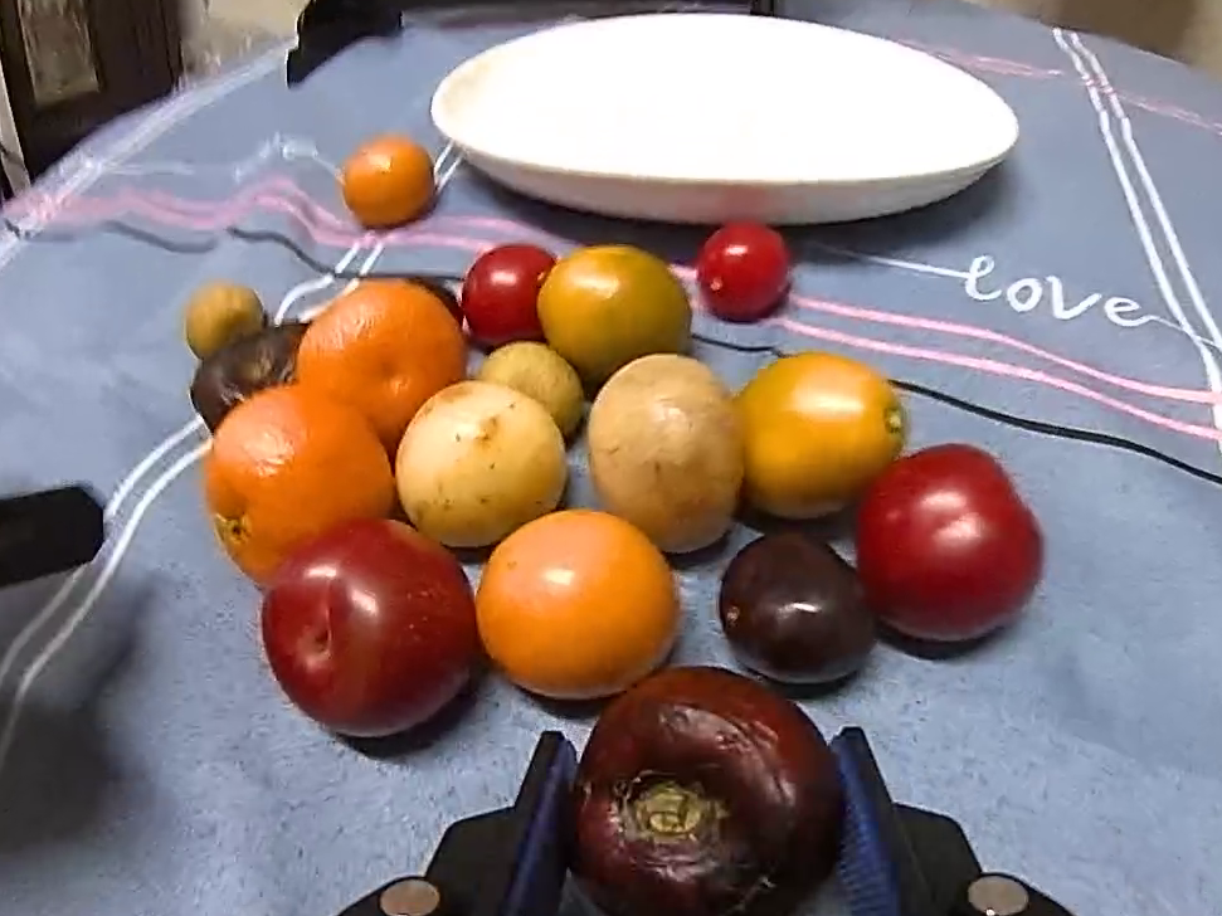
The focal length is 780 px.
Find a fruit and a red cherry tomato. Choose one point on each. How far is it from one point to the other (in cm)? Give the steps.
Fruit: pixel (952, 549), depth ≈ 13.9 cm
Red cherry tomato: pixel (741, 266), depth ≈ 21.9 cm
Offset in the image plane ≈ 9.2 cm
Depth offset = 21.9 − 13.9 = 8.0 cm
Total distance = √(offset in the image plane² + depth offset²) = √(9.2² + 8.0²) = 12.2 cm
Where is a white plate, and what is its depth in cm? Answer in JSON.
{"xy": [671, 117], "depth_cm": 32.7}
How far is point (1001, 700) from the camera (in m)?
0.149
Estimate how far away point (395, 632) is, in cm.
12.3
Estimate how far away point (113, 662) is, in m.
0.146
